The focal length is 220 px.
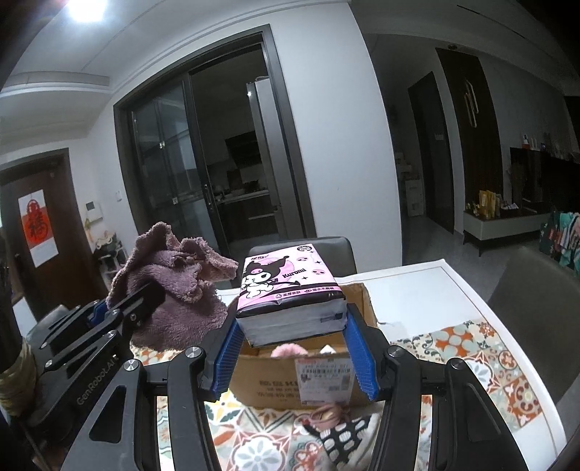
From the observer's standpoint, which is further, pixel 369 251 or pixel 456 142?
pixel 456 142

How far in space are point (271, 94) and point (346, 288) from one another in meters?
1.53

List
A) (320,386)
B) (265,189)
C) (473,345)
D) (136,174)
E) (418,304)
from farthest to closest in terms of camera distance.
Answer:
(265,189) > (136,174) > (418,304) > (473,345) > (320,386)

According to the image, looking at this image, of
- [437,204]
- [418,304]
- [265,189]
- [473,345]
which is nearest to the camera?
[473,345]

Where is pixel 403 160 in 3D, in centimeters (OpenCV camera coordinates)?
(178.5, -143.9, 310.1)

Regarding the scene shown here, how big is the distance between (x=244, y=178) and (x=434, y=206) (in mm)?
3114

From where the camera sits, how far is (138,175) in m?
1.60

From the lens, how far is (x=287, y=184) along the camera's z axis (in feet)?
5.04

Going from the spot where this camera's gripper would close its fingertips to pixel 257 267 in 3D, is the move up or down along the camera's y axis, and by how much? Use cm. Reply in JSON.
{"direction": "up", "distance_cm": 2.6}

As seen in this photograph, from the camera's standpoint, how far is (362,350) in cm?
7.8

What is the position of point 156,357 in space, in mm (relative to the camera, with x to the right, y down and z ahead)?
(-362, 286, 458)

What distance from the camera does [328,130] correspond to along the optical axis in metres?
1.23

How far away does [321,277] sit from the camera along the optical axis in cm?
10.7

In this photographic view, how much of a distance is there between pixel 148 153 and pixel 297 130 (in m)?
1.33

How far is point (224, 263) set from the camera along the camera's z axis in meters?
0.16

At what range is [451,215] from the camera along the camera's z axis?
2337 mm

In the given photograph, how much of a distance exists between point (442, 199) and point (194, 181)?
9.873 ft

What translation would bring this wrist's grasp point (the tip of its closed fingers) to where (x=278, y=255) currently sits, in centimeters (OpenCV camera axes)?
(-1.0, -3.3, 0.4)

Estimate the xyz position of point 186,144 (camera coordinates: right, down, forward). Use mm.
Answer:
(-838, -823, 1471)

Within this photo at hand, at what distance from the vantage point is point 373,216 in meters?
1.40

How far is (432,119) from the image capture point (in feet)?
7.11

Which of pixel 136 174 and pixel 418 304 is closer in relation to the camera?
pixel 418 304

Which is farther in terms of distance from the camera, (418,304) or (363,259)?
(363,259)

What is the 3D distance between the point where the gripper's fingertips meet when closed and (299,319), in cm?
3.2

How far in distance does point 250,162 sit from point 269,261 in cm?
369.0

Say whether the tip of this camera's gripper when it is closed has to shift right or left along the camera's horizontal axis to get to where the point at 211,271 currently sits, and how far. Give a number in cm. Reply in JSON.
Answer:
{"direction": "left", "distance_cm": 6.3}

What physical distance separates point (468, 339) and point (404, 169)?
3496 mm
